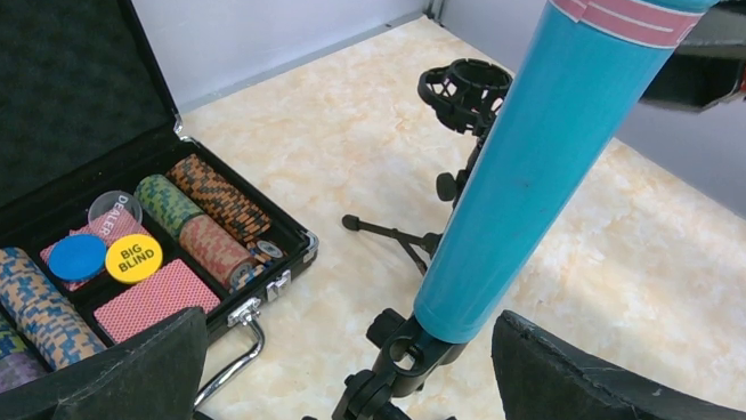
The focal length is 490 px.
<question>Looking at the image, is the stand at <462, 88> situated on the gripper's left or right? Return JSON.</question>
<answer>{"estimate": "right"}</answer>
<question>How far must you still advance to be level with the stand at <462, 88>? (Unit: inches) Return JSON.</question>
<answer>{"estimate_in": 10.7}</answer>
